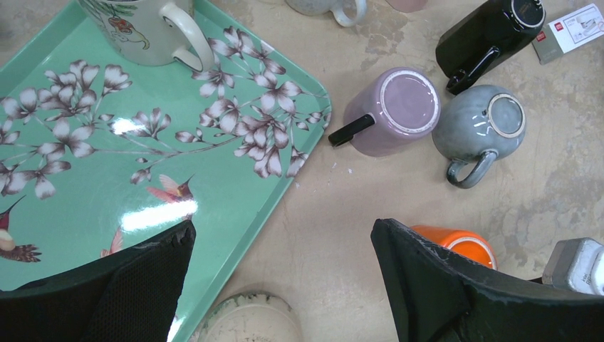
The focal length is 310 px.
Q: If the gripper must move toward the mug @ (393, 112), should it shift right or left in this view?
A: right
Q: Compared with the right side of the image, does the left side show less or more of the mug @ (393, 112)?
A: less
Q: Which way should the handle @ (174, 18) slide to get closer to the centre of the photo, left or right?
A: right
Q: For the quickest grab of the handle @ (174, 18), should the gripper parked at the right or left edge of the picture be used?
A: left
